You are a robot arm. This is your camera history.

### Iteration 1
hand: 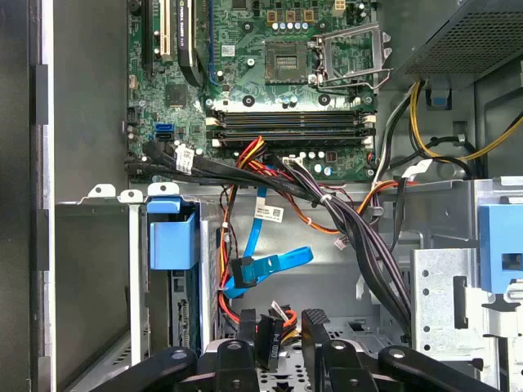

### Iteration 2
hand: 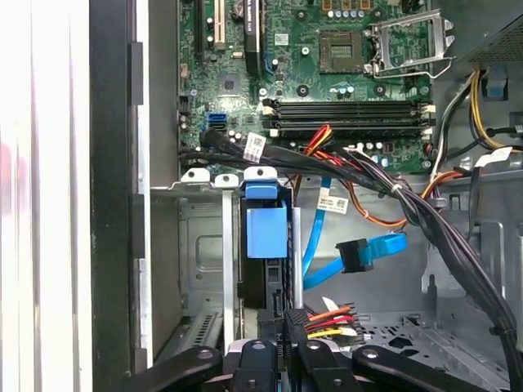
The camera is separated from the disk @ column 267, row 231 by 17.0 centimetres.
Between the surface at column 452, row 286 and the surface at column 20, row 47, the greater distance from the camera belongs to the surface at column 20, row 47.
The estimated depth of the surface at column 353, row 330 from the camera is 18.5 centimetres.

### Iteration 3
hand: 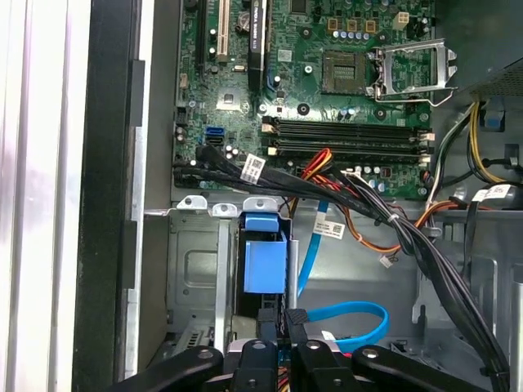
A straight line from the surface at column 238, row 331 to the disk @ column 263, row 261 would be 4.0 centimetres long.
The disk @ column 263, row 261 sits 16.4 centimetres from the camera.
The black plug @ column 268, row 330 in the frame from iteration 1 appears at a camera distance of 15.8 centimetres.
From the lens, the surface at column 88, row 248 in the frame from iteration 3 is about 14.4 centimetres away.
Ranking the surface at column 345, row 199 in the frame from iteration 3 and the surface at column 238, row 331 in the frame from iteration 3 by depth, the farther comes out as the surface at column 345, row 199 in the frame from iteration 3.
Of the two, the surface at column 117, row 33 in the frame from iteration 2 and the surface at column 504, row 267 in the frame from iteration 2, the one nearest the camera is the surface at column 117, row 33 in the frame from iteration 2.
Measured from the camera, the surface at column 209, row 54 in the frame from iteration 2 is 31.4 centimetres away.
